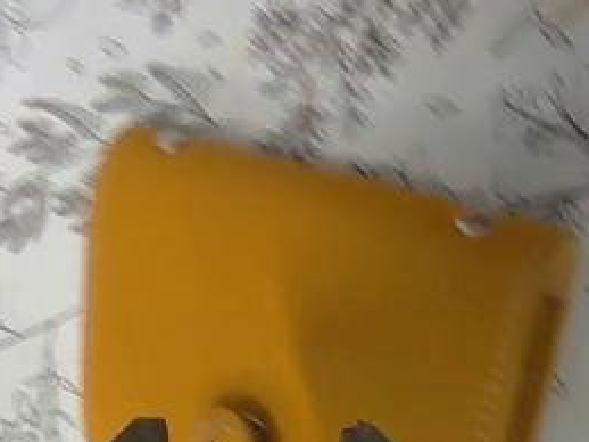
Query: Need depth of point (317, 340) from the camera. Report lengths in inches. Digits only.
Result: 7.2
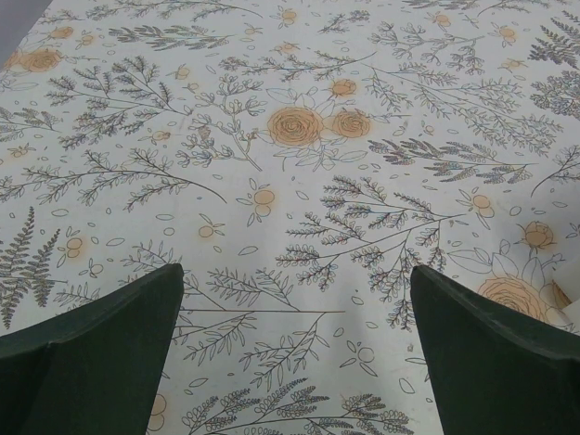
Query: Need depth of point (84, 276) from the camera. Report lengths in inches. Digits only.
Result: 9.0
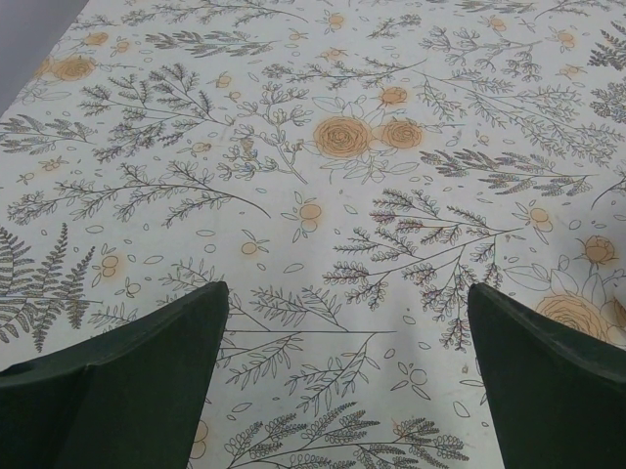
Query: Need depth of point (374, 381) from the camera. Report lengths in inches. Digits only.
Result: 7.8
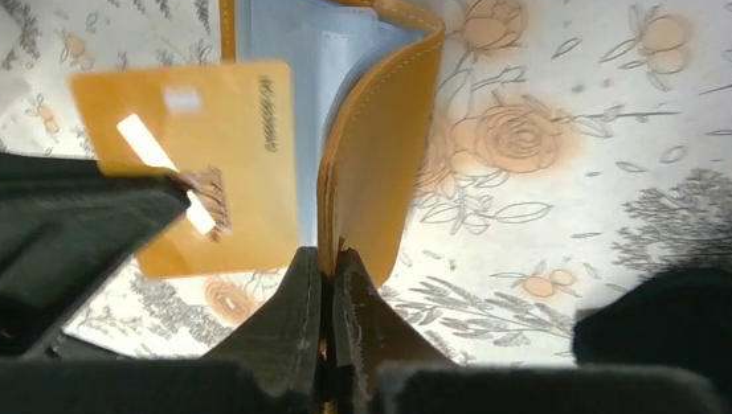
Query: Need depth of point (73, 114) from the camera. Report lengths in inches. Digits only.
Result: 10.9
